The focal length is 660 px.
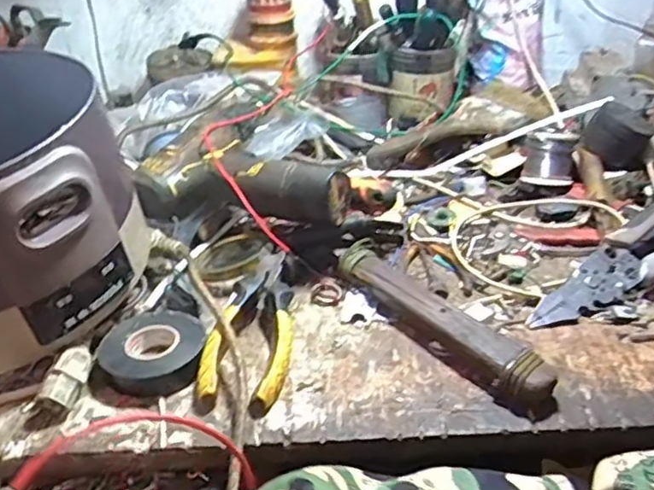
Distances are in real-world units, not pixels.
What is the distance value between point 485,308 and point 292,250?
0.17m

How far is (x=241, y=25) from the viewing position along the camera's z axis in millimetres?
874

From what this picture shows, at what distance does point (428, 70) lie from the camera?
2.689 feet

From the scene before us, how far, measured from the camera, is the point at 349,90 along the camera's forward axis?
81.3cm

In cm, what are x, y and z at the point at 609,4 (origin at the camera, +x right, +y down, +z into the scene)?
(36.6, -31.1, 84.1)

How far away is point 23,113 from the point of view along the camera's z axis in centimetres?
54.9

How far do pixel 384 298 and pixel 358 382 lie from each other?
0.09 m

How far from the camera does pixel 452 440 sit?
0.42 metres

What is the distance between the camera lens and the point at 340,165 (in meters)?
0.71

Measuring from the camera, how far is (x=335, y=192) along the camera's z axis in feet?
1.77

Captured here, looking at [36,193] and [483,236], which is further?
[483,236]

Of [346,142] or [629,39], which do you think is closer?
[346,142]

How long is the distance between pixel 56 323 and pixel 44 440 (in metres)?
0.07

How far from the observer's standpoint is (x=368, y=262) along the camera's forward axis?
21.58 inches

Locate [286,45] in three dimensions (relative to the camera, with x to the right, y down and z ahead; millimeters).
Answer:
(-49, -245, 820)

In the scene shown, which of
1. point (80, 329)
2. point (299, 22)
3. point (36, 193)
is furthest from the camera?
point (299, 22)

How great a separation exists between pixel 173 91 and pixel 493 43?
39.0cm

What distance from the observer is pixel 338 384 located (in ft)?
1.51

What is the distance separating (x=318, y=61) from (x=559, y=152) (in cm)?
36.4

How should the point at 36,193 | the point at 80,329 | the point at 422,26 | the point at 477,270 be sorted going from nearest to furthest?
the point at 36,193 < the point at 80,329 < the point at 477,270 < the point at 422,26

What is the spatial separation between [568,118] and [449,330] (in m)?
0.36

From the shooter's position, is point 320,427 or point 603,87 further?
point 603,87

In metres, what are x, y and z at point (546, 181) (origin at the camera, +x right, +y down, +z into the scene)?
(0.225, -0.065, 0.665)
